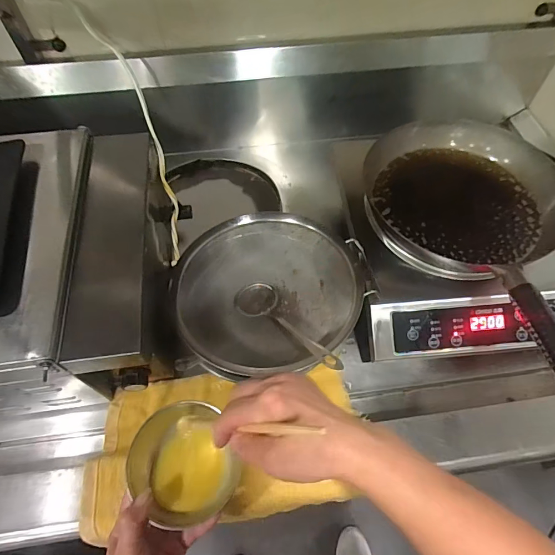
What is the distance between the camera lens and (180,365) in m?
0.517

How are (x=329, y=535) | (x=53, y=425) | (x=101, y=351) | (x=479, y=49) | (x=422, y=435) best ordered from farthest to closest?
1. (x=329, y=535)
2. (x=479, y=49)
3. (x=53, y=425)
4. (x=422, y=435)
5. (x=101, y=351)

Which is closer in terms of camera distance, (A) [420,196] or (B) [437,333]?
(B) [437,333]

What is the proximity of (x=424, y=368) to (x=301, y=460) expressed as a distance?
16.62 inches

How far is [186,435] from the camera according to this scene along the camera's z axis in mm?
439

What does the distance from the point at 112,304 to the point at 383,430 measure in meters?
0.393

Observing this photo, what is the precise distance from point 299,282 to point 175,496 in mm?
351

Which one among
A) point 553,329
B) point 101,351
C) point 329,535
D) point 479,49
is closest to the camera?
point 553,329

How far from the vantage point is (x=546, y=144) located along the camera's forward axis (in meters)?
0.845

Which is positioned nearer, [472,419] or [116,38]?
[472,419]

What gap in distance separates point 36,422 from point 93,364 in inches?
15.98

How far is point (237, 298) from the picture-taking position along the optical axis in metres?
0.624

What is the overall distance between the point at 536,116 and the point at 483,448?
73.2 centimetres

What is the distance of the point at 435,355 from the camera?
0.571 m

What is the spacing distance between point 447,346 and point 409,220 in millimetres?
202

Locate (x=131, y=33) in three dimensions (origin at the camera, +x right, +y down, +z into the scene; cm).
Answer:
(-25.4, -42.6, 66.7)

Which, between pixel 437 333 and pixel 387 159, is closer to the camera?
pixel 437 333

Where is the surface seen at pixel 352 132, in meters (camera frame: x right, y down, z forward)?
(0.179, -0.348, 0.919)

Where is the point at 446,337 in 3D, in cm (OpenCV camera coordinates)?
(24.9, 8.9, 56.6)

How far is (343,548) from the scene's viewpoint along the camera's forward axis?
1.053 m

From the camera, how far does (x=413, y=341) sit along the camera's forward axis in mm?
563

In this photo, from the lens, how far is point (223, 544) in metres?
1.137

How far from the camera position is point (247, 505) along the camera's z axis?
0.467 metres
